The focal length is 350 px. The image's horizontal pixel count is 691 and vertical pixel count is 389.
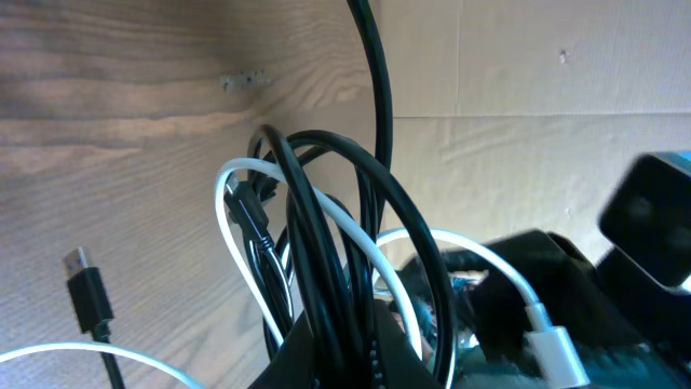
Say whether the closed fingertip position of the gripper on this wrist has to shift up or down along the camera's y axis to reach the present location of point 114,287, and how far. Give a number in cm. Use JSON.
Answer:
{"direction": "down", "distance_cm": 3.2}

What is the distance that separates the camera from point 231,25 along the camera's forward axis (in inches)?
13.30

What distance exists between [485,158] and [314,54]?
0.478m

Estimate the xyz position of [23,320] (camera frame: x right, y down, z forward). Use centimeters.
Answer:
(-18.4, 7.1, 19.7)

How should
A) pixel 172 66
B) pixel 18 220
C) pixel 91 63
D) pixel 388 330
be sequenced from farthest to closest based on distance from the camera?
pixel 172 66
pixel 91 63
pixel 18 220
pixel 388 330

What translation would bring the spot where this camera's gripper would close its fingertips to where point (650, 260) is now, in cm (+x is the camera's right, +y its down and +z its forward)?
(12.1, -0.7, 4.3)

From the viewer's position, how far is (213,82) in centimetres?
32.0

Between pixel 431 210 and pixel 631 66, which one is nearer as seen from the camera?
pixel 631 66

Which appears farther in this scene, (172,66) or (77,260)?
(172,66)

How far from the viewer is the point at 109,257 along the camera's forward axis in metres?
0.240

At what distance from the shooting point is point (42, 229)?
203 millimetres

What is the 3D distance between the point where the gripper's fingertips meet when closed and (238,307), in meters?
0.316

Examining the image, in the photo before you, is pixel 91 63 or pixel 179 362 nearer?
pixel 91 63

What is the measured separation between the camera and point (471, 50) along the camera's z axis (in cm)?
73.2

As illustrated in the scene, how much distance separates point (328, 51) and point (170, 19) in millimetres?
303

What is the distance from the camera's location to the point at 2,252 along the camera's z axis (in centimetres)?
18.6

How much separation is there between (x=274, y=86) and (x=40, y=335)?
310 mm

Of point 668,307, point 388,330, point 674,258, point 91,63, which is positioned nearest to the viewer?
point 388,330

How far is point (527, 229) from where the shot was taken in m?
0.807

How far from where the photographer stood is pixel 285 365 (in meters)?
0.061

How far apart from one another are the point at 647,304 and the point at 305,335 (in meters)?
0.166

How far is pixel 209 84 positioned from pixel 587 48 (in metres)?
0.698

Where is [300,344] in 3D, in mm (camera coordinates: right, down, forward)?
(-9, 29, 68)

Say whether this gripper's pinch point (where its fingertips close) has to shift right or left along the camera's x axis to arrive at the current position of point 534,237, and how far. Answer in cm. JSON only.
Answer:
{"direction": "right", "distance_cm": 9.2}

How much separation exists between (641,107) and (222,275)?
79.1 centimetres

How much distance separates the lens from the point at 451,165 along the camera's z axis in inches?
32.57

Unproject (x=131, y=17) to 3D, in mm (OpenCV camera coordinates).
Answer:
(-152, -124, 243)
